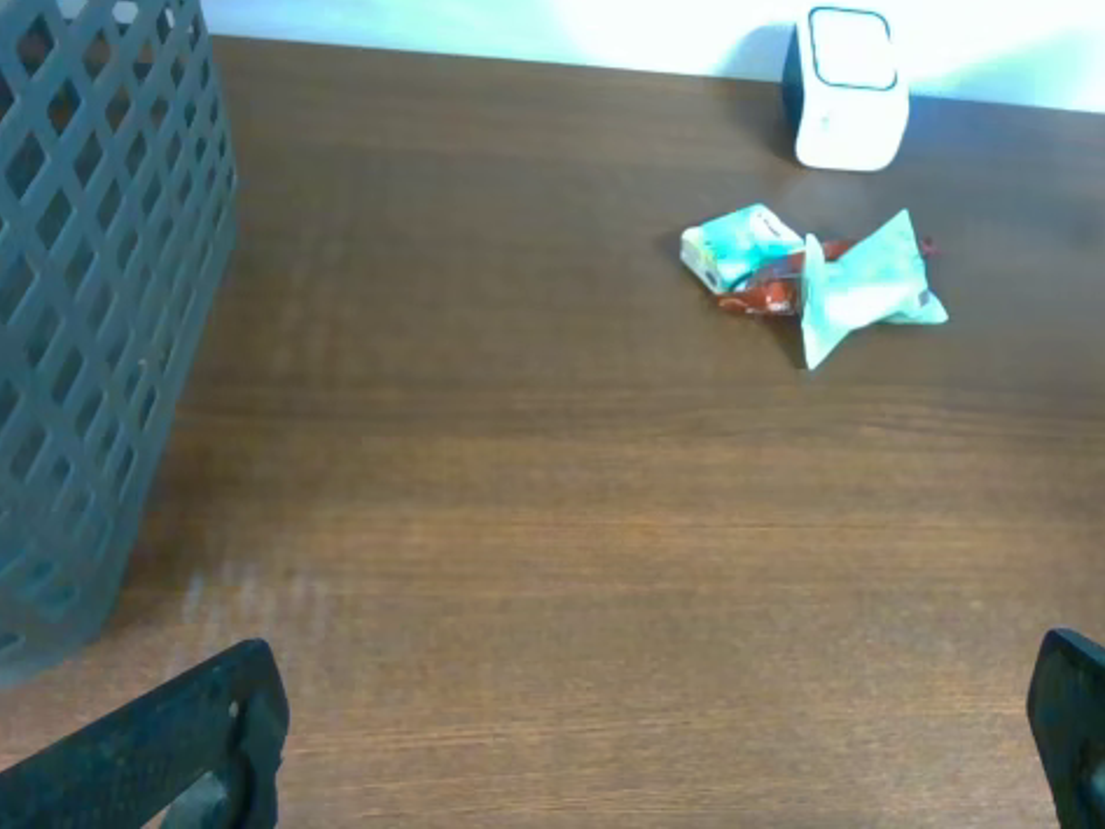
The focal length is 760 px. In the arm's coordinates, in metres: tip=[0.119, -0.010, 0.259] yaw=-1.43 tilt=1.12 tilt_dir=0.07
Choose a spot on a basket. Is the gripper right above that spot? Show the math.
Basket: at (71, 131)
Where the gripper would land: below the image
Offset right in the image ≈ -0.207 m
Offset up in the image ≈ 0.219 m
Image right, in the arm's axes = (cos(yaw), sin(yaw)) = (cos(-1.43), sin(-1.43)) = (0.140, -0.990)
Image up, in the arm's axes = (-sin(yaw), cos(yaw)) = (0.990, 0.140)
Move = offset right · image right + offset up · image up = -0.207 · (0.140, -0.990) + 0.219 · (0.990, 0.140) = (0.188, 0.236) m
Target = tip + move = (0.119, -0.010) + (0.188, 0.236) = (0.307, 0.226) m
Length of the move = √(0.188² + 0.236²) = 0.302 m
Lined up (within 0.02 m)? 0.302 ≥ 0.02, so no
